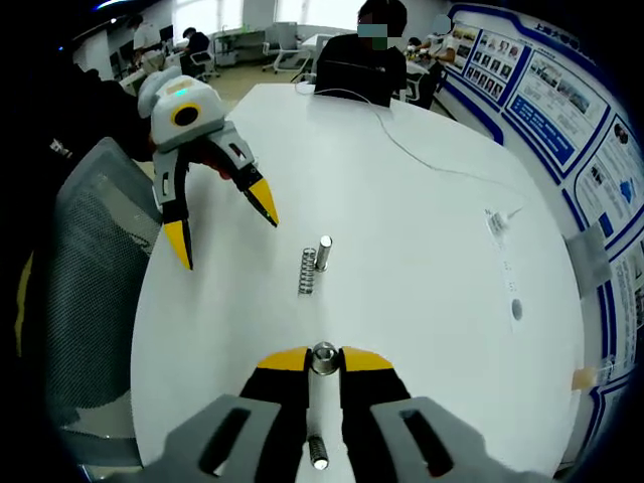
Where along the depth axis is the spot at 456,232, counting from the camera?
307 mm.
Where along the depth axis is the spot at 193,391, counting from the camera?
158 mm.
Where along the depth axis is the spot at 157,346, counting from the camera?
172 mm.
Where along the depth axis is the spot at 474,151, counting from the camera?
486 mm.
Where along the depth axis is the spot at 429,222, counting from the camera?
307 mm.
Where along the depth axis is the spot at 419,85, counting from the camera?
1498 mm.
